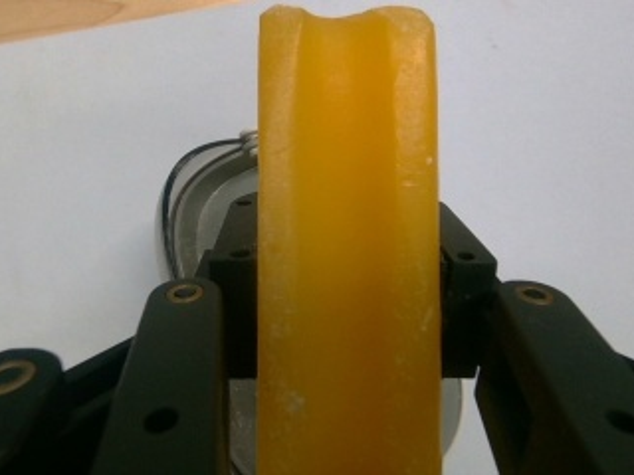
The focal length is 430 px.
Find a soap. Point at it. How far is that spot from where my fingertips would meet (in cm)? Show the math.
Where the fingertips would meet: pixel (326, 219), depth ≈ 10.8 cm
Soap: pixel (349, 311), depth ≈ 7.0 cm
Ahead = object depth − fingertip depth = 7.0 − 10.8 = -3.8 cm
Right of the fingertips ≈ 0.2 cm
Down from the fingertips ≈ 1.7 cm
Distance = √(ahead² + right² + down²) = √((-3.8)² + 0.2² + 1.7²) = 4.2 cm
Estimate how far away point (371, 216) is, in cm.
7.1
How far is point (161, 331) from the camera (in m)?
0.068
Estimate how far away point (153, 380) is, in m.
0.058
